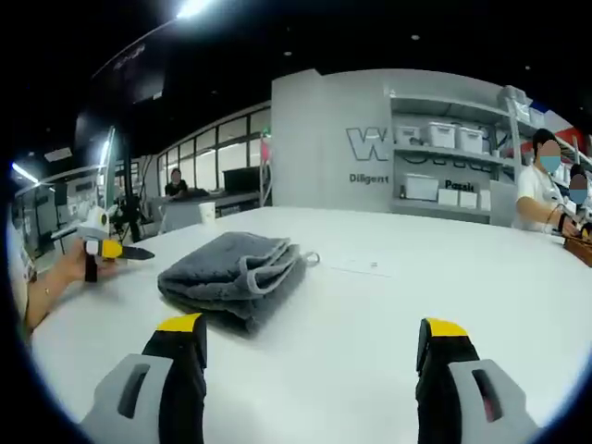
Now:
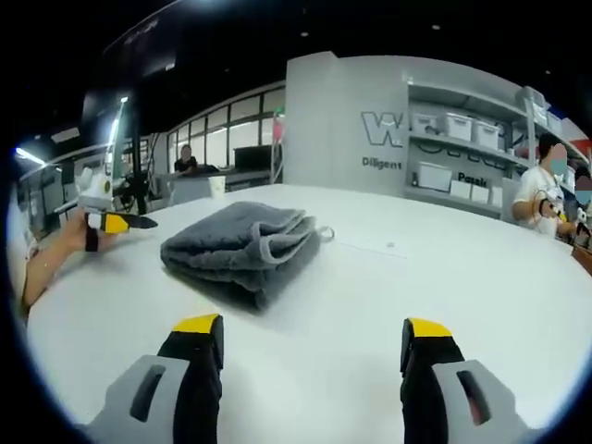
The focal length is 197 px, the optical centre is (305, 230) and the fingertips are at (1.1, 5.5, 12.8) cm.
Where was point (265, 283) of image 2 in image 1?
[254, 310]
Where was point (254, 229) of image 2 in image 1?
[242, 264]
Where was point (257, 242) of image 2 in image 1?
[245, 276]
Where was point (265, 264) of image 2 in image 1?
[253, 294]
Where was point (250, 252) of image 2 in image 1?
[239, 285]
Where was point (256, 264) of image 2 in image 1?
[245, 294]
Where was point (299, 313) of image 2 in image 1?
[287, 336]
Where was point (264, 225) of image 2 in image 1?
[250, 259]
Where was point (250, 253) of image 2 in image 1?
[239, 286]
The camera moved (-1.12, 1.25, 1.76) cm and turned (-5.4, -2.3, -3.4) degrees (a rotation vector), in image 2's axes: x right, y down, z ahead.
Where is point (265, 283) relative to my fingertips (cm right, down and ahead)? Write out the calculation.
Match in image 1: (254, 310)
Lens distortion: small
Without the rotation = (254, 310) rotated by (5.4, 2.3, 3.4) degrees = (260, 286)
Parallax in x = 260 - 265 = -5 px, too small to triangulate
Depth: about 17.1 cm
Right of the camera: about -3.7 cm
Down from the camera: about 4.8 cm
From the fingertips = (right, down, depth) - fingertips = (-3.7, 4.8, 17.1) - (1.1, 5.5, 12.8) = (-4.8, -0.7, 4.3) cm
Between the fingers? no
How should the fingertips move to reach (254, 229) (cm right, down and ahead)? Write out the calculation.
Match in image 1: (242, 264)
Lens distortion: too large to triangulate
Depth: about 16.9 cm
Right of the camera: about -4.5 cm
Down from the camera: about 0.0 cm
From the fingertips = (right, down, depth) - fingertips = (-4.5, 0.0, 16.9) - (1.1, 5.5, 12.8) = (-5.6, -5.5, 4.1) cm
Between the fingers? no
